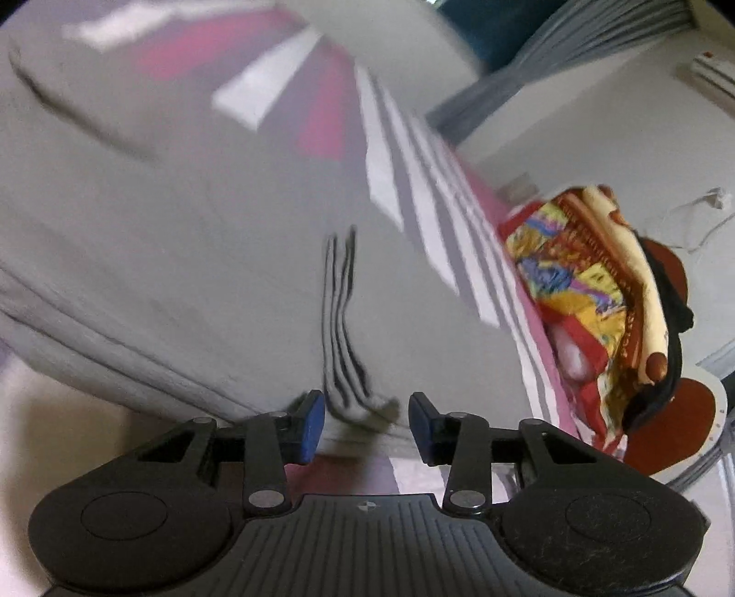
[INFO] farther target (the surface at (x=506, y=174), the striped drawstring at (x=340, y=321)): The surface at (x=506, y=174)
[INFO] the surface at (x=263, y=485) distance to camera: 0.066 meters
[INFO] nearer the camera, the surface at (x=473, y=134) or the surface at (x=495, y=84): The surface at (x=495, y=84)
[INFO] nearer item, the surface at (x=408, y=126) vs the surface at (x=285, y=120): The surface at (x=285, y=120)
[INFO] the surface at (x=543, y=466) z distance from camera: 0.069 meters
[INFO] the striped drawstring at (x=340, y=321) to the surface at (x=285, y=120) dist: 0.252 meters
